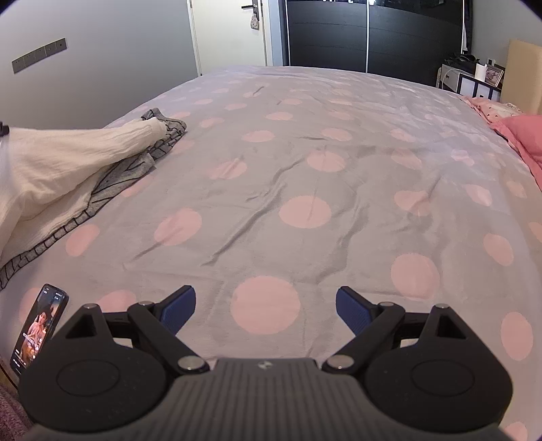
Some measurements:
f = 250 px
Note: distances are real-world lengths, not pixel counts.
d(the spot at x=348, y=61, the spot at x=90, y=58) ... 209.7 centimeters
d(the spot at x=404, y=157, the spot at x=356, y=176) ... 14.9 centimeters
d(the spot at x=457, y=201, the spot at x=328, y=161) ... 25.2 centimeters
